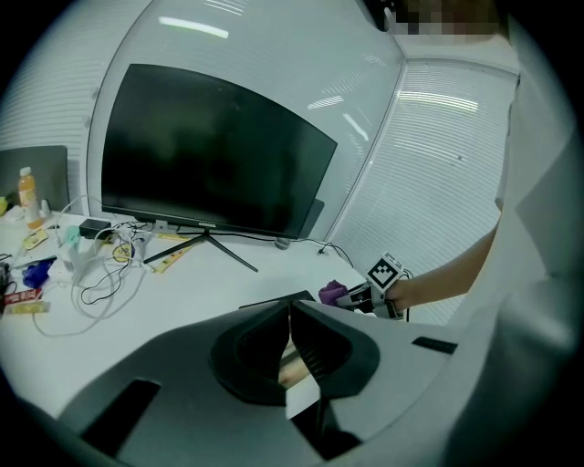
Need depth of the point at x=364, y=209 from the camera. 30.7 inches
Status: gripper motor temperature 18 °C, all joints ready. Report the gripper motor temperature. The gripper motor temperature is 18 °C.
Estimate the distance that separates the monitor @ x=211, y=156 and the point at x=364, y=209. 32.3 inches
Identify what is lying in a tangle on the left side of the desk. It is a tangle of white and black cables.
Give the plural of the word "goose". Geese
How far does the monitor @ x=211, y=156 lie from the point of view of this shot? 10.6 inches
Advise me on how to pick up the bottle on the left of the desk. Grip it gently around the middle, keeping it upright.
what is distance of the point at x=276, y=256 to the camera 21.9 inches
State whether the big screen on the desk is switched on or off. It looks switched off.
